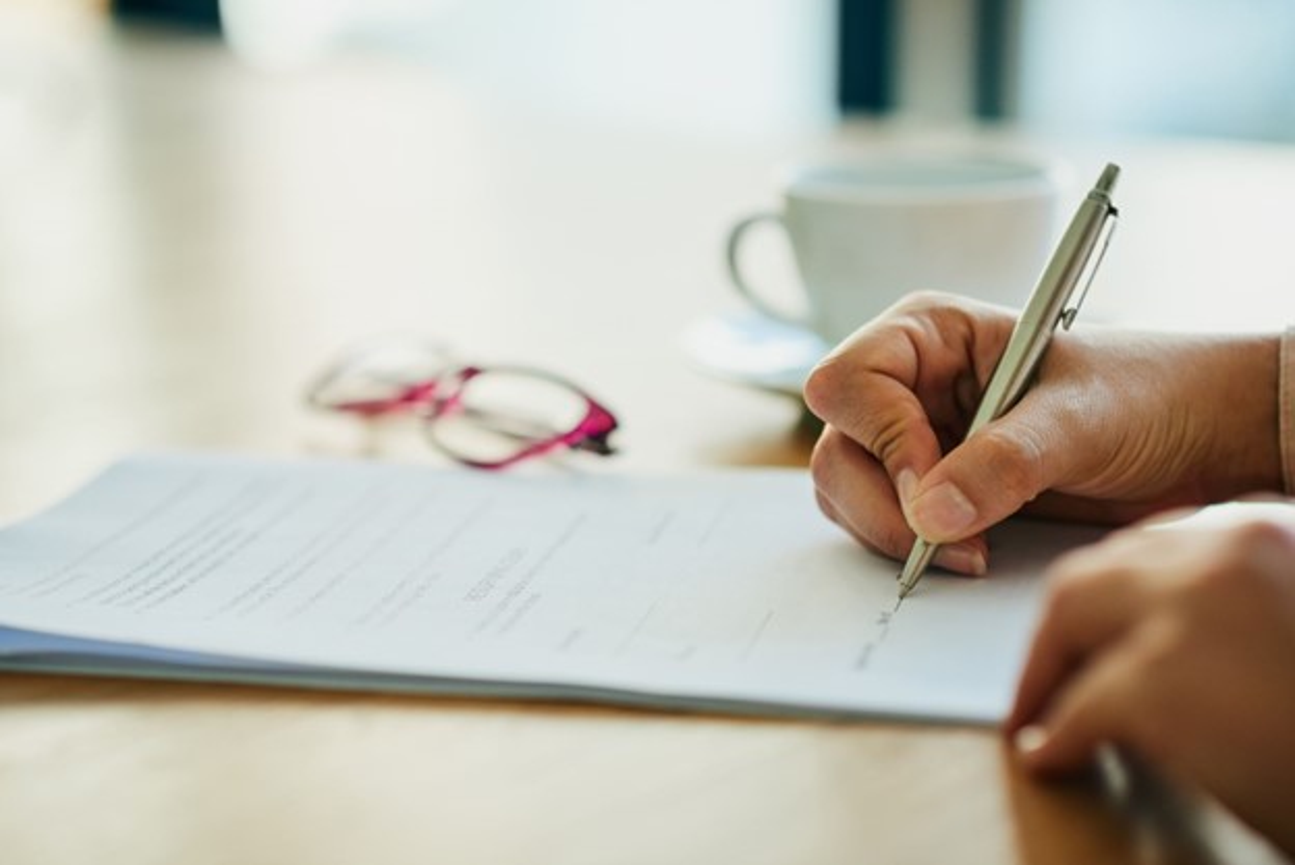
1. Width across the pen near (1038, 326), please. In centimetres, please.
0.9 centimetres
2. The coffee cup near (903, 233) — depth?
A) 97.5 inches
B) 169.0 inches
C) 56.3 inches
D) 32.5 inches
D
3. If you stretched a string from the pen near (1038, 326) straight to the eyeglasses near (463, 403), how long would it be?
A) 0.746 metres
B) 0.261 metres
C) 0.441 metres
B
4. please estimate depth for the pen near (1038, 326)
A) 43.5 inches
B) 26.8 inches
B
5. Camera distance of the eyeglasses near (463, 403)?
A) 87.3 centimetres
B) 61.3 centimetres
A
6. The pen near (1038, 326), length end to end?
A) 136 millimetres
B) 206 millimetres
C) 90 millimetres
A
